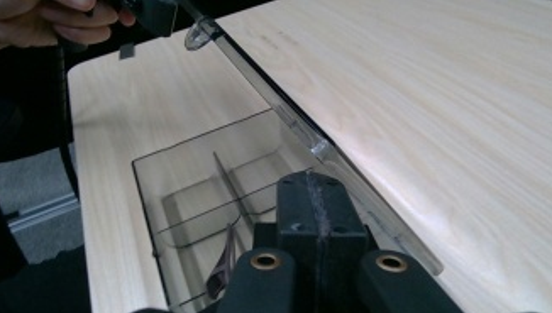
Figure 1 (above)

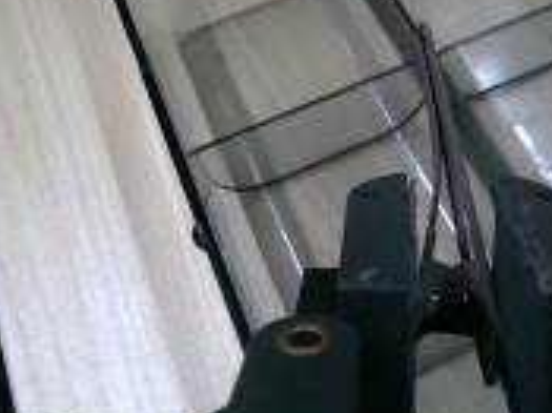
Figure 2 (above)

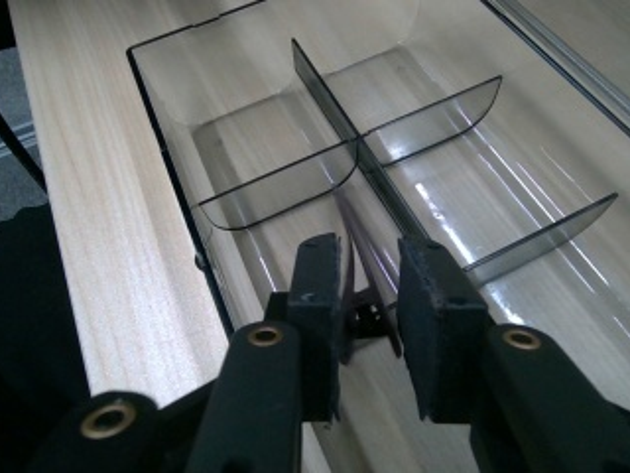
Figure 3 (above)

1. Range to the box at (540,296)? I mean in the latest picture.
14.1 cm
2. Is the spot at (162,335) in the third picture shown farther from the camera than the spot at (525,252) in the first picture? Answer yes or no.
No
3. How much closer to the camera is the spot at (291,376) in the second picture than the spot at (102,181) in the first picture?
26.6 cm
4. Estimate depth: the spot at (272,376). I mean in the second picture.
6.4 cm
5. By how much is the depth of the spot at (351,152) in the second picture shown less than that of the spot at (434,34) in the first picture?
27.7 cm
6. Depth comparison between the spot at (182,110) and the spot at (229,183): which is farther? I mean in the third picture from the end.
The spot at (182,110)
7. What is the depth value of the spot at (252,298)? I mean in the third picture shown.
15.2 cm
